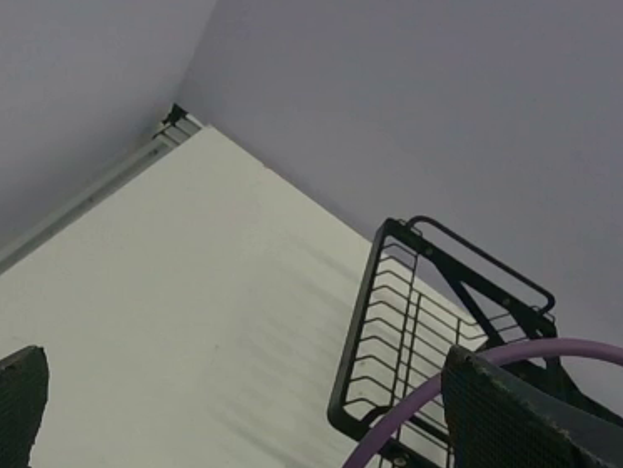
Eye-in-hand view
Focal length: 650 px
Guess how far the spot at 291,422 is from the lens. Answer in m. ~0.569 meters
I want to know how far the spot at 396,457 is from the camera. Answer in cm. ~43.4 centimeters
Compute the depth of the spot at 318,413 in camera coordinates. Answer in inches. ~23.3 inches
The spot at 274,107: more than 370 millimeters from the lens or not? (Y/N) Y
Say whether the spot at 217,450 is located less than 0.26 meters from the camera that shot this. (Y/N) N
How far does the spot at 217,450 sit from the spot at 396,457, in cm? ~15.4 centimeters
